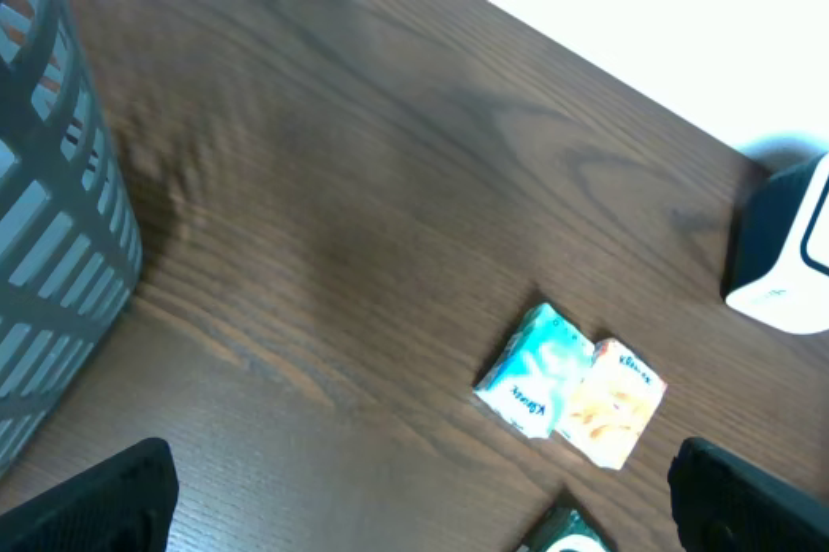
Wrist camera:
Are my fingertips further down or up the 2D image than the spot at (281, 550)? The fingertips are further up in the 2D image.
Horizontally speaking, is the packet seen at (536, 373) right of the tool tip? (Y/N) Y
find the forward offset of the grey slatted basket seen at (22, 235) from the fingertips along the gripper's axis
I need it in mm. About 103 millimetres along the axis.
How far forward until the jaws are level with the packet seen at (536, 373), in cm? That'd be 20.2 centimetres.
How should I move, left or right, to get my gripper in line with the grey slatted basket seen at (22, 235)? The grey slatted basket seen at (22, 235)? left.
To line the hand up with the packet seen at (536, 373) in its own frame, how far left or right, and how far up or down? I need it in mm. The gripper should go 76 millimetres to the right and 123 millimetres down.
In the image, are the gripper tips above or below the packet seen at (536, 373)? The gripper tips appear below the packet seen at (536, 373) in the image.
